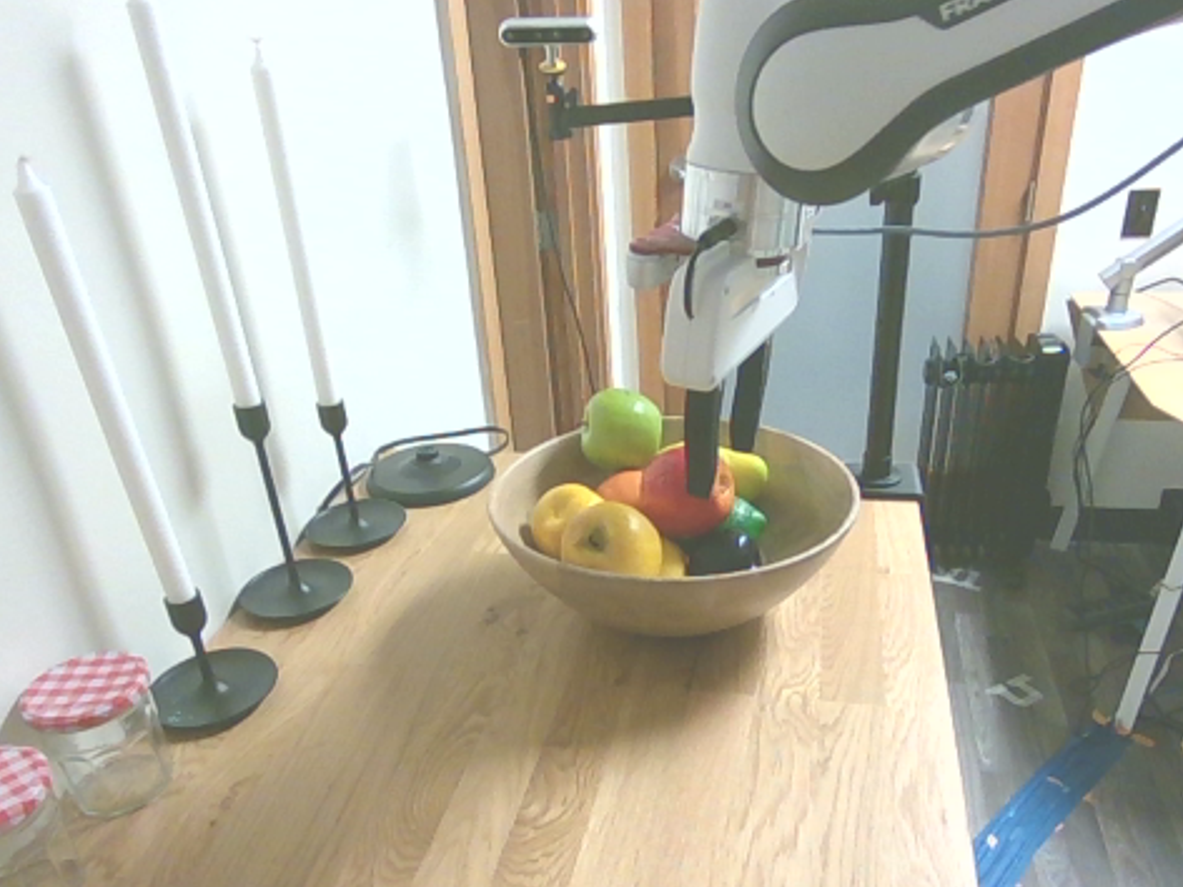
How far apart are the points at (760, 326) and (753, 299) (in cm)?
3.0
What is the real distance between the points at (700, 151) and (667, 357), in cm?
12.9
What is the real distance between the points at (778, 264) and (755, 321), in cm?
4.2
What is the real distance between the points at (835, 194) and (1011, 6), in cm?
10.9
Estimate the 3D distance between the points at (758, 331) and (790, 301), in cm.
7.8
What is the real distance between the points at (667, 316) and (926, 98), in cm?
19.6
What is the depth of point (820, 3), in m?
0.473
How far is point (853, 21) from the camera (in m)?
0.463
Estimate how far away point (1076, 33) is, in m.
0.428
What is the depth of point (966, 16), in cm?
44.2
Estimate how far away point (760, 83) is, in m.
0.492
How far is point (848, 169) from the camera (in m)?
0.490
